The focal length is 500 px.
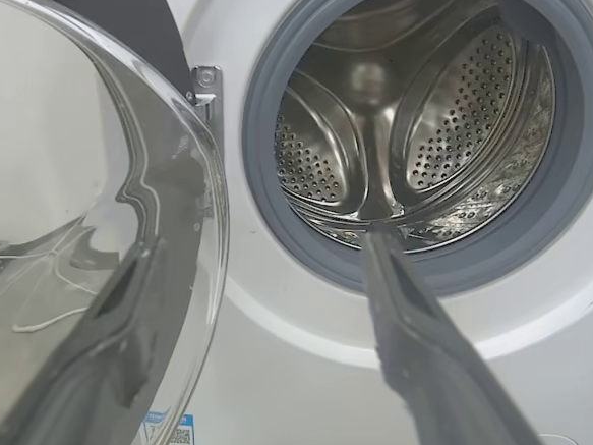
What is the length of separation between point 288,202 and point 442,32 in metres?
0.462

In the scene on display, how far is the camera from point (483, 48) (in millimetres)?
800

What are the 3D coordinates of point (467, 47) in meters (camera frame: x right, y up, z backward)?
(0.270, 0.278, -0.801)

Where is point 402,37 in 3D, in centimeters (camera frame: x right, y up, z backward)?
(16.5, 29.1, -78.9)

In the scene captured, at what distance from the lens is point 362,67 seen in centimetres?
81.2

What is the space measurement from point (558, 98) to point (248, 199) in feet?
1.012

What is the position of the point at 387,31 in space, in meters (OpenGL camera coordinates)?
(0.139, 0.296, -0.777)

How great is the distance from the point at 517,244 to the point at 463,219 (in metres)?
0.069

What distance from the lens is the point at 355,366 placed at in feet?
1.827

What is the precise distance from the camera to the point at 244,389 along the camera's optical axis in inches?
22.61

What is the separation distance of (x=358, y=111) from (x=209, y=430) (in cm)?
53.9

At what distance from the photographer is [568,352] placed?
1.794ft

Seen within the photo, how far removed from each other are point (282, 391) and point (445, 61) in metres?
0.571

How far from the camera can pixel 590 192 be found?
1.608 feet

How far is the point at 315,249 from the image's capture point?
0.527 meters

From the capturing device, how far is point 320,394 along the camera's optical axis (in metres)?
0.575

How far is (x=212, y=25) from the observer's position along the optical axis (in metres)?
0.432
